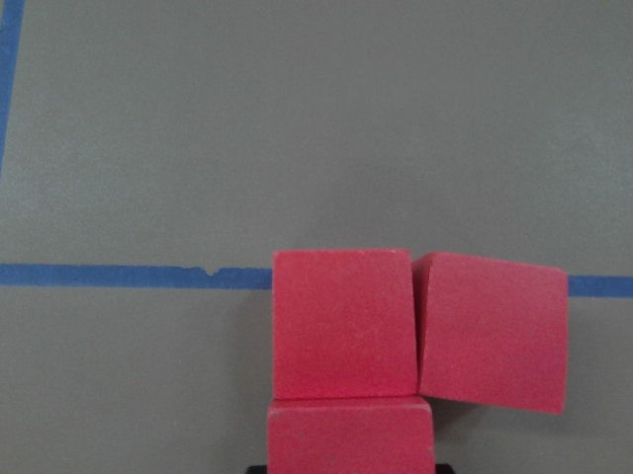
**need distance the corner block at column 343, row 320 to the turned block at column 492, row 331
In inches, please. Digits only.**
2.1

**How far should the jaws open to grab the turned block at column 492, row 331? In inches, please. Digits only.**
2.1

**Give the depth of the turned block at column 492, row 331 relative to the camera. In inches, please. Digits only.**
6.4

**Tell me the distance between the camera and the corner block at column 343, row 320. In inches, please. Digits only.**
6.3

